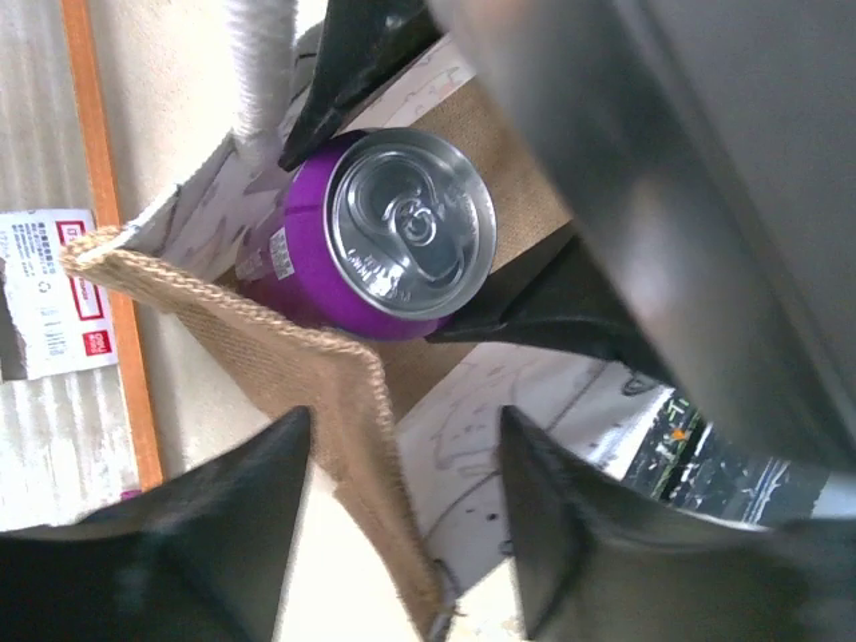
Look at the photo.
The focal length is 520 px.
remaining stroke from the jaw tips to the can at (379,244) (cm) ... 3.1
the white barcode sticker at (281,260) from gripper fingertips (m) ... 0.057
